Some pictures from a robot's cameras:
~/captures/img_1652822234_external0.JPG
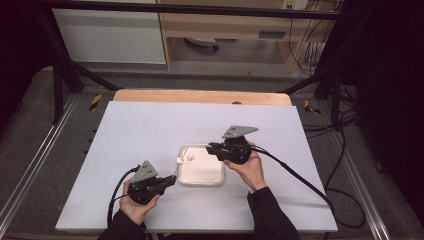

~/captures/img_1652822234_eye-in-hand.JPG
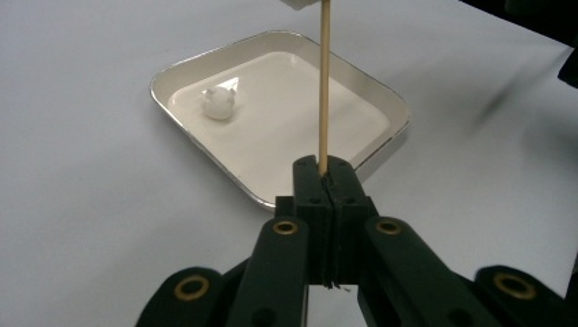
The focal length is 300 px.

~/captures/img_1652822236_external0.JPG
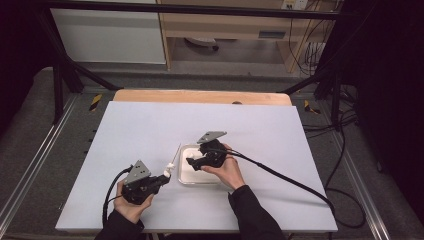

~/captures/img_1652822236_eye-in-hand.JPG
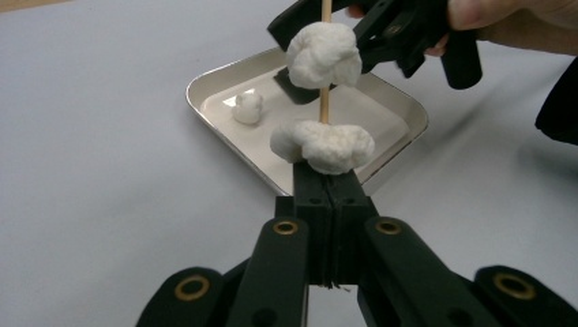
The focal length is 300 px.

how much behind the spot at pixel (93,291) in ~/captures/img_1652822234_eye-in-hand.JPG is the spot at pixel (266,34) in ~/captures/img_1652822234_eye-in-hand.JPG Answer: About 5.1 inches further away.
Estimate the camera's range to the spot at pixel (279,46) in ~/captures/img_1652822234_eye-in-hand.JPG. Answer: 10.9 inches or so.
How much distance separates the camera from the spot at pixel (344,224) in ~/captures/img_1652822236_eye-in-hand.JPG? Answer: It's 3.0 inches away.
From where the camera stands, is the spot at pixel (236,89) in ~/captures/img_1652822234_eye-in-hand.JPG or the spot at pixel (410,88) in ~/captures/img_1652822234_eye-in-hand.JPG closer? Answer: Closer: the spot at pixel (236,89) in ~/captures/img_1652822234_eye-in-hand.JPG
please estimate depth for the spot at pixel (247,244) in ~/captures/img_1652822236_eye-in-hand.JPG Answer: It's about 6.6 inches away.
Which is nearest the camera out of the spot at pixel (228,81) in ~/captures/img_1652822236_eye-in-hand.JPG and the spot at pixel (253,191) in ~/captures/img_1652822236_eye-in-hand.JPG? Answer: The spot at pixel (253,191) in ~/captures/img_1652822236_eye-in-hand.JPG is nearer.
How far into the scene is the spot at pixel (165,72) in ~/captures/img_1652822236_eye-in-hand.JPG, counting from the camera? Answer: Close to 10.3 inches.
